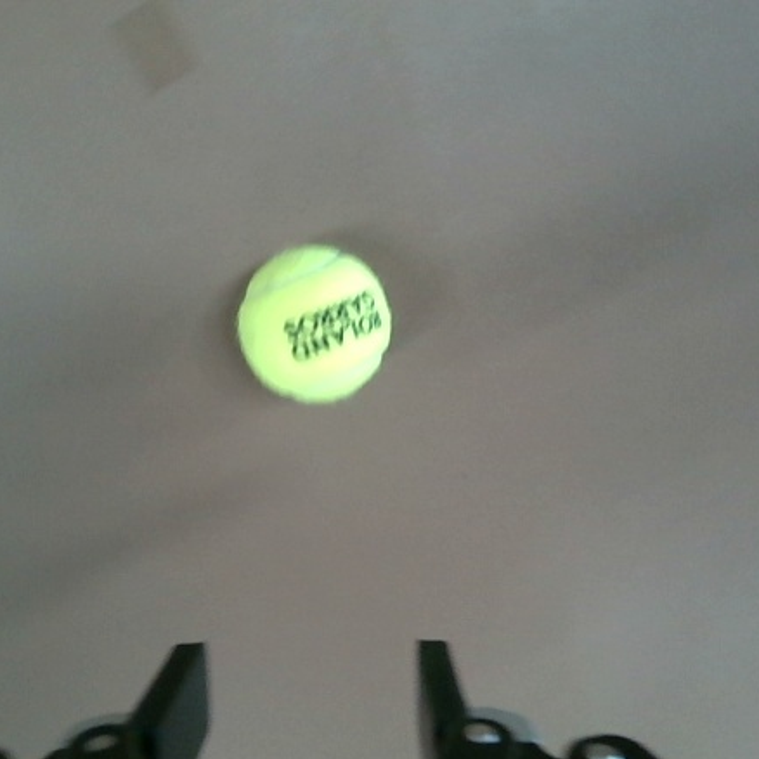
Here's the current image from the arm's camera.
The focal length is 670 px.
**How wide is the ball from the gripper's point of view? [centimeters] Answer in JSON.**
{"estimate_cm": 6.7}

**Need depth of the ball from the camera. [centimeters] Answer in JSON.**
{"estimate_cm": 28.1}

